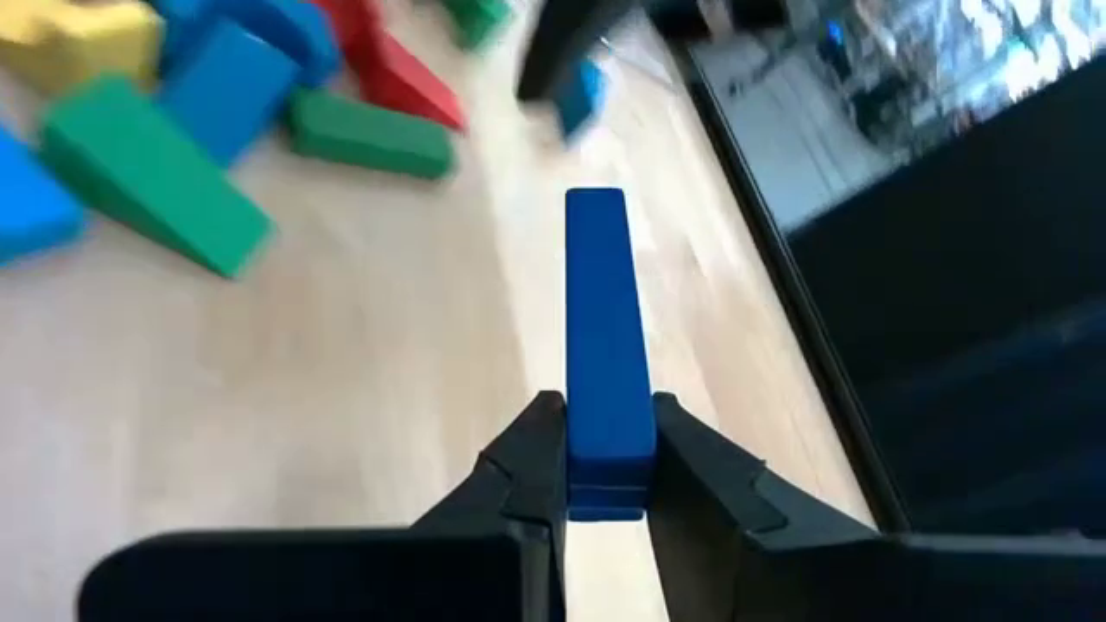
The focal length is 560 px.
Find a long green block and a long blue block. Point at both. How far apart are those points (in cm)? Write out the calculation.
Long green block: at (121, 154), depth ~ 16.3 cm
Long blue block: at (232, 80), depth ~ 20.5 cm
Offset in the image plane ~ 4.0 cm
Depth offset = 20.5 - 16.3 = 4.2 cm
Straight-line distance = sqrt(offset in the image plane**2 + depth offset**2) = sqrt(4.0**2 + 4.2**2) = 5.8 cm
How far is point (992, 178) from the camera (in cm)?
121.6
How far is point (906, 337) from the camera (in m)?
1.295
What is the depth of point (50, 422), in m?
0.140
